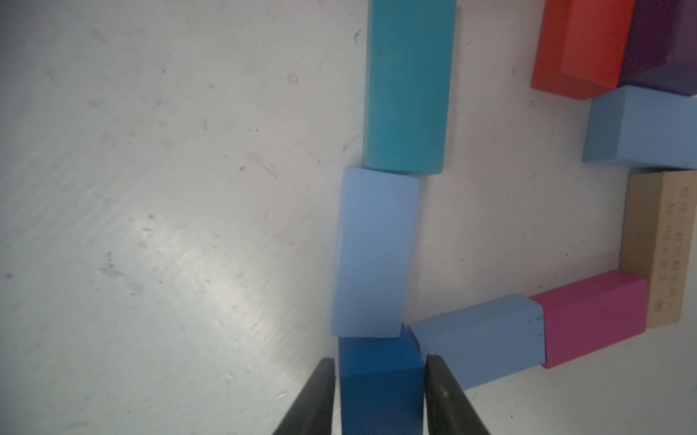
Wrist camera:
### Would the light blue block make it through a 0.017 metres-wide passage? (Y/N)
N

### What is the length of the light blue block at its widest or tallest, whichever is longer? (in meters) Number only.
0.057

### Tell me how far it is between the light blue block at (373, 252) and the dark blue cube at (377, 380). (in meters) Number only.
0.038

